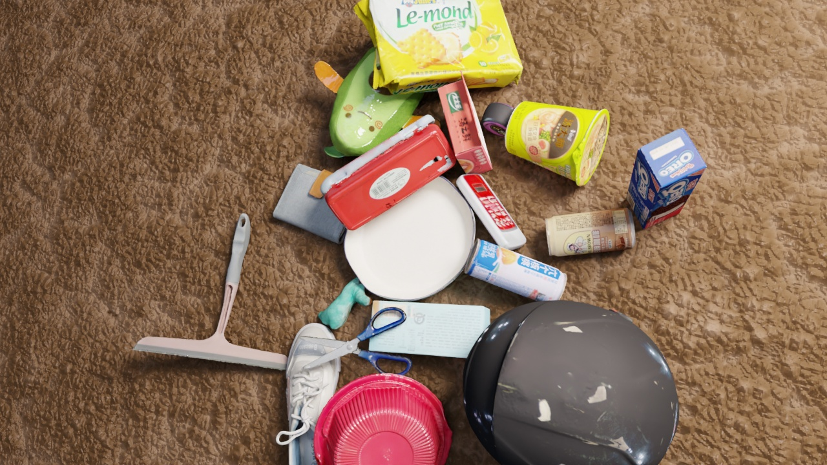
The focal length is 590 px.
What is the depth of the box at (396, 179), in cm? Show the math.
Endpoints: (331, 210), (446, 138)
Real size ≈ 20.5 cm
Size in the image = √((446 − 331)² + (210 − 138)²) = 136 px
Depth = focal length × real size ÷ size in the image = 590 × 20.5 ÷ 136 = 88.9 cm
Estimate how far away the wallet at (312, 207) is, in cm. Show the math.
Endpoints: (277, 203), (345, 231)
Real size ≈ 12.2 cm
Size in the image = √((345 − 277)² + (231 − 203)²) = 74 px
Depth = focal length × real size ÷ size in the image = 590 × 12.2 ÷ 74 = 97.3 cm
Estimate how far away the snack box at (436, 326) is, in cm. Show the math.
Endpoints: (372, 315), (490, 322)
Real size ≈ 17.3 cm
Size in the image = √((490 − 372)² + (322 − 315)²) = 118 px
Depth = focal length × real size ÷ size in the image = 590 × 17.3 ÷ 118 = 86.5 cm
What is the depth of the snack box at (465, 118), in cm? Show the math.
Endpoints: (451, 83), (477, 173)
Real size ≈ 14.0 cm
Size in the image = √((477 − 451)² + (173 − 83)²) = 94 px
Depth = focal length × real size ÷ size in the image = 590 × 14.0 ÷ 94 = 87.9 cm
